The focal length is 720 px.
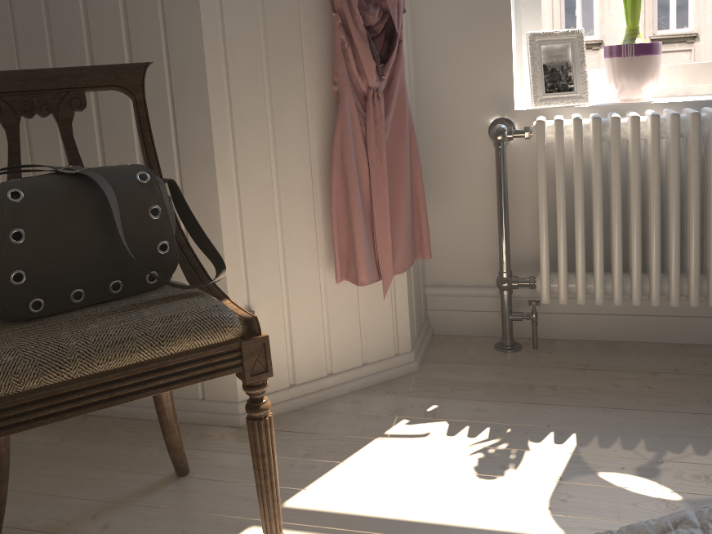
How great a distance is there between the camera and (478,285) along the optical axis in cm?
226

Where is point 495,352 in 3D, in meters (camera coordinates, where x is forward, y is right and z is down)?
(2.16, 0.41, 0.25)

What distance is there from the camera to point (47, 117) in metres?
1.75

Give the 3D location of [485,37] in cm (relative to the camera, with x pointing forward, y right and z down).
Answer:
(204, 38, -67)

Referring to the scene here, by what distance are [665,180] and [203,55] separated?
50.7 inches

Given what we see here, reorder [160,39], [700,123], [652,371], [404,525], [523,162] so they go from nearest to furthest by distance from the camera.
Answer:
[404,525] < [160,39] < [700,123] < [652,371] < [523,162]

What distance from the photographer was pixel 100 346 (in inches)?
43.1

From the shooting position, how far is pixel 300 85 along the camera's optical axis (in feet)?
5.68

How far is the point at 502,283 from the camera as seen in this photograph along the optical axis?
2.11m

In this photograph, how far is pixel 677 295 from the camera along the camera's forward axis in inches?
77.0

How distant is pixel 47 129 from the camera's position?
1.76m

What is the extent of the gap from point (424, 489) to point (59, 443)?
0.90 metres

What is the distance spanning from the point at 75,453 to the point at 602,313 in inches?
58.5

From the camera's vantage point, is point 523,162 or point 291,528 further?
point 523,162

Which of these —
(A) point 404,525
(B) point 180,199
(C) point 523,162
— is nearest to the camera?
(B) point 180,199

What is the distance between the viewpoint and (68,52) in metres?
1.68

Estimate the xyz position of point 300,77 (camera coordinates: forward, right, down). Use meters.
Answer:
(1.73, -0.14, -0.46)

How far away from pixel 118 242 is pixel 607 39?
66.1 inches

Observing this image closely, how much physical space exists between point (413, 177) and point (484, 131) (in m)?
0.33

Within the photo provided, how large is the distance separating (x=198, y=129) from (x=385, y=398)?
836mm

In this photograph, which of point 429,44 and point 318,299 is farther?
point 429,44

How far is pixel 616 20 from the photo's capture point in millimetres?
2173

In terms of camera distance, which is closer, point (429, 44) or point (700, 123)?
point (700, 123)
